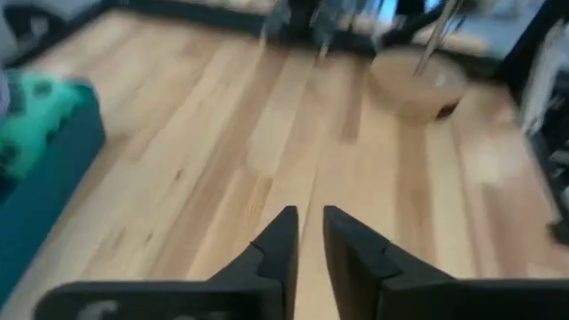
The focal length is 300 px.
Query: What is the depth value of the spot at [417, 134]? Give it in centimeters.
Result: 40.4
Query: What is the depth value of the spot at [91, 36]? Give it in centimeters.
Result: 50.6
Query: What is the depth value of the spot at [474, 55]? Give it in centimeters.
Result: 51.9
